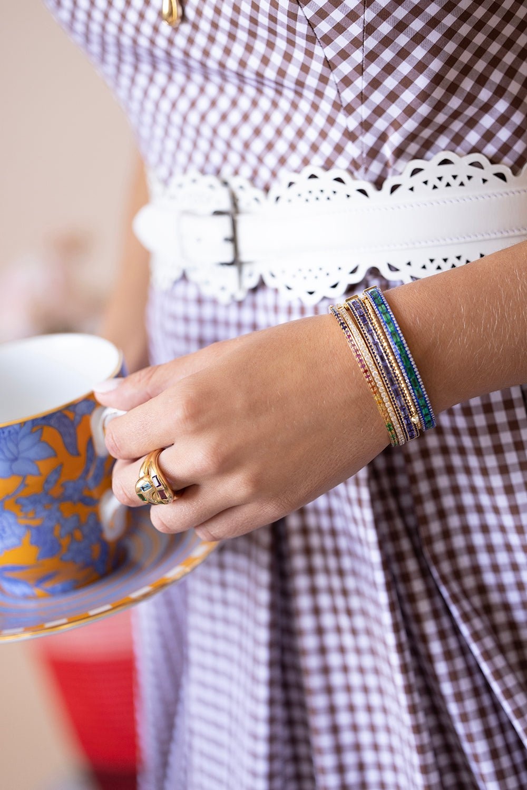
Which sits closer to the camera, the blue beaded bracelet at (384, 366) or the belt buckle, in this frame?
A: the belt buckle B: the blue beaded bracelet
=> B
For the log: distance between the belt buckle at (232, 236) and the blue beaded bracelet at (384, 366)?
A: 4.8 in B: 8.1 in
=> A
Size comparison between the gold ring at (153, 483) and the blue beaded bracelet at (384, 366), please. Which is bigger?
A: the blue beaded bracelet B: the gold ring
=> A
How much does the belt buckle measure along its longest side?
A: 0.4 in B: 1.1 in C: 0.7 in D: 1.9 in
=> D
